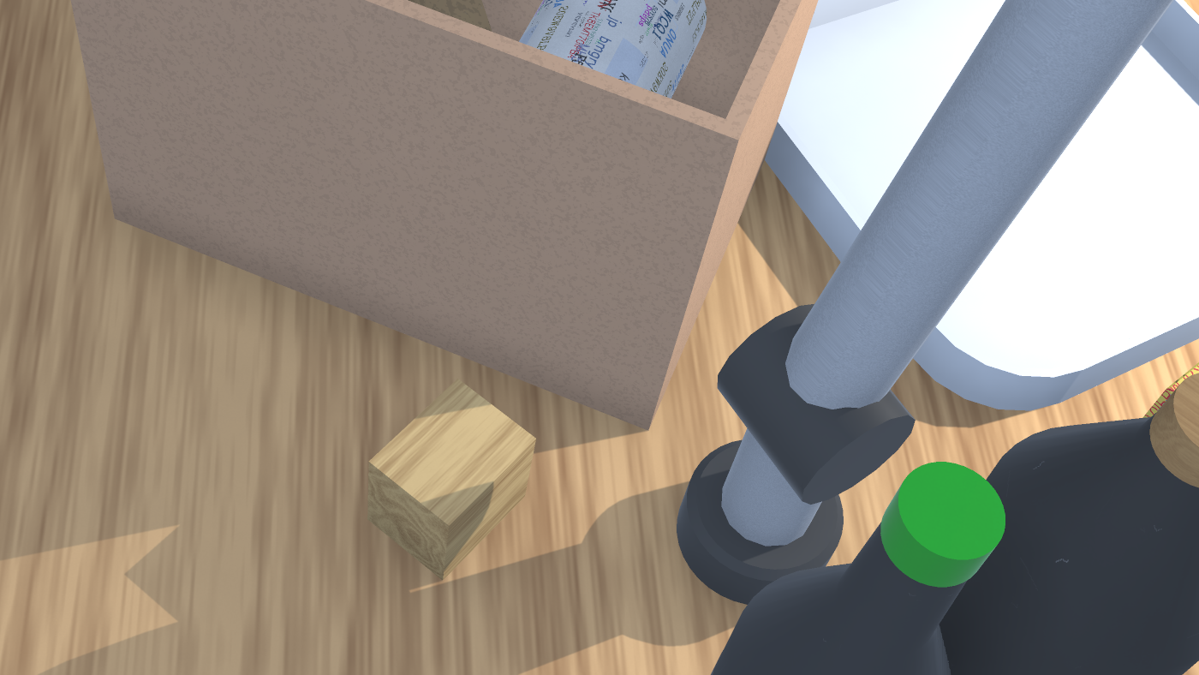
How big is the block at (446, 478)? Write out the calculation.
Real span ~ 8.0 cm
Edge pixels: (390, 537), (507, 416)
Span in pixels = sqrt((507 - 390)**2 + (537 - 416)**2) = 168 px
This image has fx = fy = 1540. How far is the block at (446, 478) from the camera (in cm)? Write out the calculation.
Depth = focal length * real span / span in pixels = 1540 * 8.0 / 168 = 73.3 cm
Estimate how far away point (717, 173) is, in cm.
61.4
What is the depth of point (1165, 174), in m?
0.921
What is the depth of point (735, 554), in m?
0.703
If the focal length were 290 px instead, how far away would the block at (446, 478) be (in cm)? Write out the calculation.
Depth = focal length * real span / span in pixels = 290 * 8.0 / 168 = 13.8 cm
